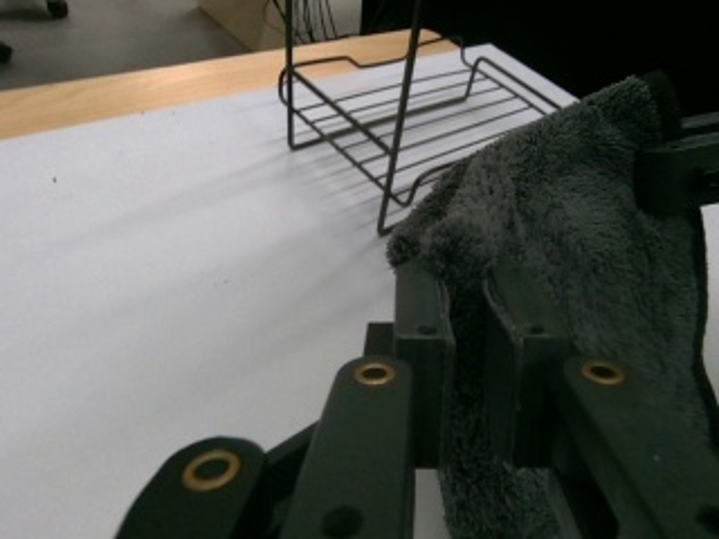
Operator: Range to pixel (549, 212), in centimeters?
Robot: 14.6 cm
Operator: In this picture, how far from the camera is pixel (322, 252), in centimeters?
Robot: 29.8 cm
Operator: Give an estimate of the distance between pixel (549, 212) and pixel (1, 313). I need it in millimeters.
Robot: 248 mm
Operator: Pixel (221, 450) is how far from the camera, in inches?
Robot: 2.4 in
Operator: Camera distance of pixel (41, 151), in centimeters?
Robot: 32.4 cm
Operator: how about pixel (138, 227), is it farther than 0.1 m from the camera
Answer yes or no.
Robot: yes
